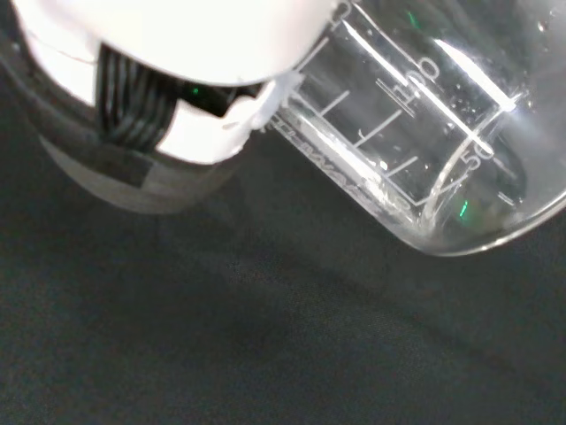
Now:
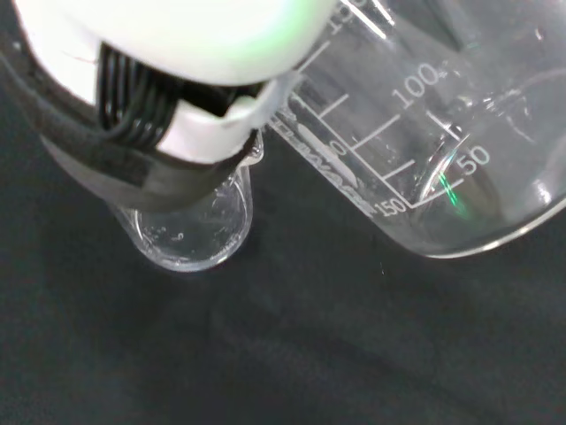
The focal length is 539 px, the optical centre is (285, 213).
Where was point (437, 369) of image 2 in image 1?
[386, 278]
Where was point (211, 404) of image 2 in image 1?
[162, 312]
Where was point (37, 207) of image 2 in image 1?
out of view
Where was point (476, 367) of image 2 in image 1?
[420, 277]
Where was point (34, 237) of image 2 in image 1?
out of view
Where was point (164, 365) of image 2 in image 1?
[106, 271]
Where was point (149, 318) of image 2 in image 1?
[86, 217]
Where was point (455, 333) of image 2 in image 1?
[404, 244]
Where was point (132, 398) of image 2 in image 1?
[69, 307]
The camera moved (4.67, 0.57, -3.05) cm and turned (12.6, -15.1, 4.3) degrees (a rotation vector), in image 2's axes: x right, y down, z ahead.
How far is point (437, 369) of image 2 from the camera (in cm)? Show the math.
Same point in image 1: (386, 278)
Lens distortion: small
Corrected for the turn = (386, 278) rotated by (-12.6, 15.1, -4.3) degrees = (566, 402)
Parallax in x = 566 - 437 = 129 px
Pixels from centre = 566 - 285 = 281 px
Depth = (focal length * move right - pixels from centre * move ahead) / parallax = (539 * 4.67 - 281 * (-3.05)) / 129 = (2517.13 - (-857.05)) / 129 = 3374.18 / 129 = 26.2 cm
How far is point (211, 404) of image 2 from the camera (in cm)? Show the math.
Same point in image 1: (162, 312)
Lens distortion: small
Corrected for the turn = (162, 312) rotated by (-12.6, 15.1, -4.3) degrees = (316, 443)
Parallax in x = 316 - 211 = 105 px
Pixels from centre = 316 - 285 = 31 px
Depth = (focal length * move right - pixels from centre * move ahead) / parallax = (539 * 4.67 - 31 * (-3.05)) / 105 = (2517.13 - (-94.55)) / 105 = 2611.68 / 105 = 24.9 cm
